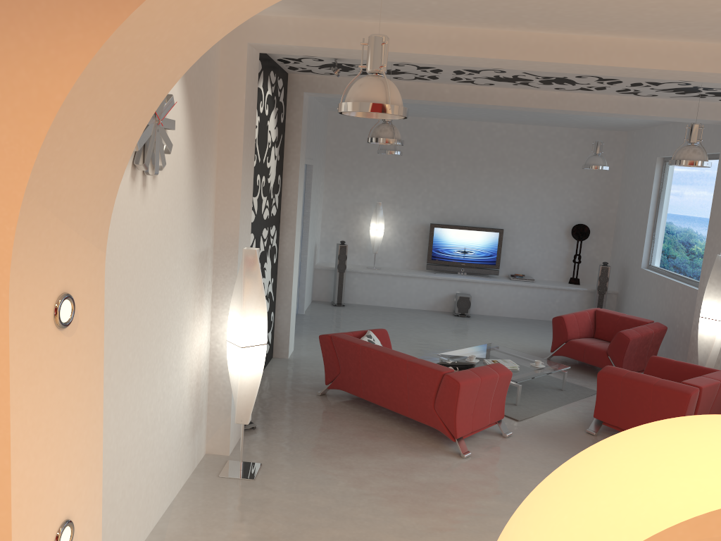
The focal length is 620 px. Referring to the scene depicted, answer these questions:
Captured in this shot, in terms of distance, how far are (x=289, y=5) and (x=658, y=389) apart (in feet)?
15.0

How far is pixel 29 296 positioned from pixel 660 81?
6.20 metres

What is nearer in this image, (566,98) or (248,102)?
(248,102)

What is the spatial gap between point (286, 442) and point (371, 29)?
11.5ft

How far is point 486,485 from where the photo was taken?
16.4 feet

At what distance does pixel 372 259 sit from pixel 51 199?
1050 cm

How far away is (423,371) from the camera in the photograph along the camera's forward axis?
5602mm

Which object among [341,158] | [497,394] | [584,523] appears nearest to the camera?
[584,523]

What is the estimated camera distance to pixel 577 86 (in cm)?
678

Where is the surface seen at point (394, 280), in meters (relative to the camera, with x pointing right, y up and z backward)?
(0.63, -0.17, -11.47)

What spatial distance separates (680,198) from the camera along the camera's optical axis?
9337 mm

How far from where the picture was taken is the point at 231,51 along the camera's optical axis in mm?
4704

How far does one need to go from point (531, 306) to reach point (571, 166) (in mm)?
2702

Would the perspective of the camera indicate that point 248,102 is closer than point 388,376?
Yes

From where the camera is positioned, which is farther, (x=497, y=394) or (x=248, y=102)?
(x=497, y=394)

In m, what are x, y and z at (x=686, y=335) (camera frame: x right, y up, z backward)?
(4.45, -0.89, -8.54)

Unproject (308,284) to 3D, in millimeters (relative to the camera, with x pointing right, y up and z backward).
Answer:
(-906, -237, -10779)

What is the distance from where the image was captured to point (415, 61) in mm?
4954

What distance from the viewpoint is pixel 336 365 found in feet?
21.2

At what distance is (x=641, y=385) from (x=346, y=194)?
7.17m

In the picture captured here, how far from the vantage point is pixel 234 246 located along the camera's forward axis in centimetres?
492

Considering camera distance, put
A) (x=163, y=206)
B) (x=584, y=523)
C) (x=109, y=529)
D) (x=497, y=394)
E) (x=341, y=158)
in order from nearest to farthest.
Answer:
(x=584, y=523) → (x=109, y=529) → (x=163, y=206) → (x=497, y=394) → (x=341, y=158)

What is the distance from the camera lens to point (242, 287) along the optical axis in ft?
15.2
